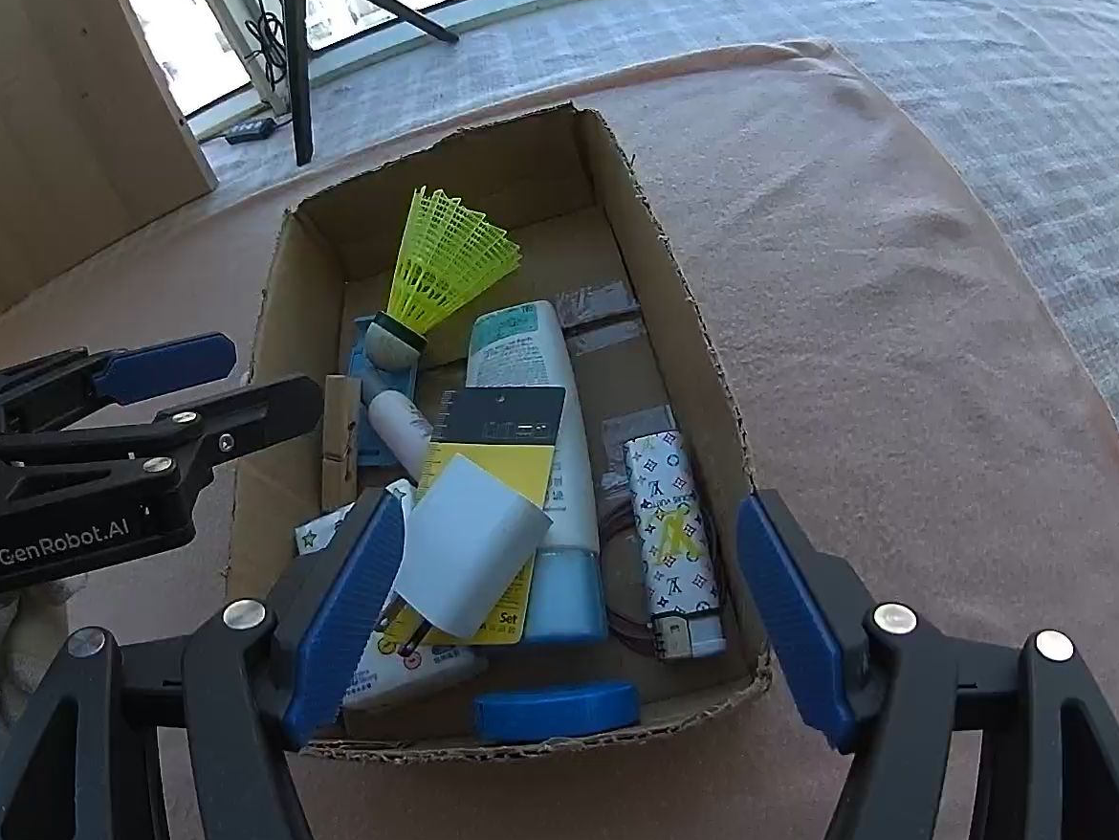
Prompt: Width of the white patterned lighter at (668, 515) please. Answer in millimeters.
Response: Something like 24 mm.

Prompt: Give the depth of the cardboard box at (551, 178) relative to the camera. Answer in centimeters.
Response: 30 cm.

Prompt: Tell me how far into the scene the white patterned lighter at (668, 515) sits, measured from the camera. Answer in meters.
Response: About 0.19 m from the camera.

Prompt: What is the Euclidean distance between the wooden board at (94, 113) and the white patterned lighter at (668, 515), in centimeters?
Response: I get 58 cm.

